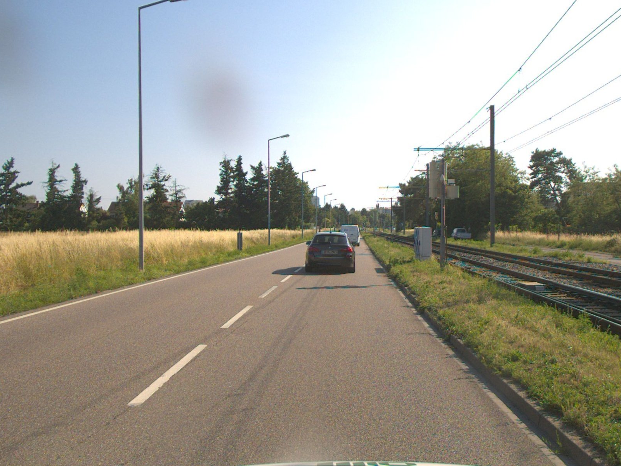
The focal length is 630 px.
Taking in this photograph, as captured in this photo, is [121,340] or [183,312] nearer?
[121,340]

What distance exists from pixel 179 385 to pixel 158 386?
8.7 inches

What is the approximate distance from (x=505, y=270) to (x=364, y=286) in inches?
328

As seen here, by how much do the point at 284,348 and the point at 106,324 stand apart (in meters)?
3.65

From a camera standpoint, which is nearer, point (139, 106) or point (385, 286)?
point (385, 286)

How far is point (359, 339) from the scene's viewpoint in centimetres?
913

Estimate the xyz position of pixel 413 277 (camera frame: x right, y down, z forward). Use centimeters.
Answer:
(302, 124, 1826)

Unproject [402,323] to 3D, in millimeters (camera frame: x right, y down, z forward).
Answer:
(1587, 1490, 10792)

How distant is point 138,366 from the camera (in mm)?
7221

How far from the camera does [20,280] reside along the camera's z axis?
1489 cm

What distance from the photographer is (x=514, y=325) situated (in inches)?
341

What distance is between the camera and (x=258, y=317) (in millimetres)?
11368

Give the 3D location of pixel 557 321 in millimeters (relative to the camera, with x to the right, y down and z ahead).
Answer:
(3569, 1219, 8927)

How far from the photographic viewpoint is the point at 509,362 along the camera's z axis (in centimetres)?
663

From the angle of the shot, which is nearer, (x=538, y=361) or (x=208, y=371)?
(x=538, y=361)

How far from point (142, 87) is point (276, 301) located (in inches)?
396

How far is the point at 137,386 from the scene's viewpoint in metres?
6.30

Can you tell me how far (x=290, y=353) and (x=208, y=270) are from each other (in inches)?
663

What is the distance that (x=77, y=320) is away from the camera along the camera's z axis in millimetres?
10858

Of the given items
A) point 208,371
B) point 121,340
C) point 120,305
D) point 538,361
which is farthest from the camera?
point 120,305

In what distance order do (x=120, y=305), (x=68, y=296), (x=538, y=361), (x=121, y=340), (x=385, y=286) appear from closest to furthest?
(x=538, y=361) → (x=121, y=340) → (x=120, y=305) → (x=68, y=296) → (x=385, y=286)

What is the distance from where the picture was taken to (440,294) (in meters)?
12.9

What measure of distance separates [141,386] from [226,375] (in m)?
0.93
